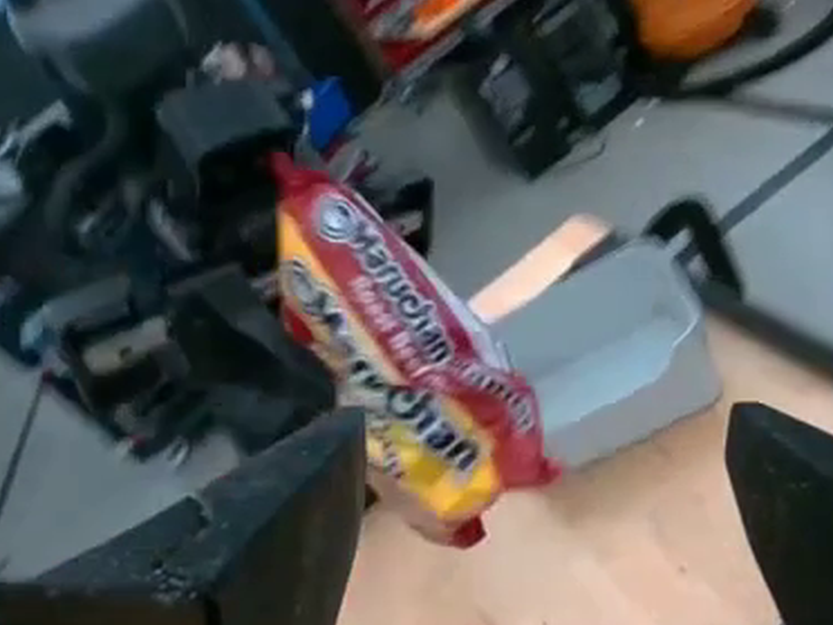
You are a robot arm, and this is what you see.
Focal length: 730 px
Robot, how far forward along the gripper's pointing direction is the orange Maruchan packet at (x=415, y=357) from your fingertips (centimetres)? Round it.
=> approx. 11 cm
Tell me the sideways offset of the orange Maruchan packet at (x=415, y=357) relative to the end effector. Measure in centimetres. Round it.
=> left: 3 cm
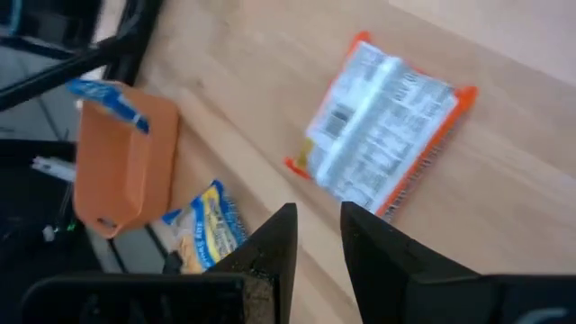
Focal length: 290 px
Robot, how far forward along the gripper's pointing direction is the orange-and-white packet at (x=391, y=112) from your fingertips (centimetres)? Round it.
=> approx. 13 cm
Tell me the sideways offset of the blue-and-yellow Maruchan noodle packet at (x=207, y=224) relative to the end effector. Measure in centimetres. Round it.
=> left: 11 cm
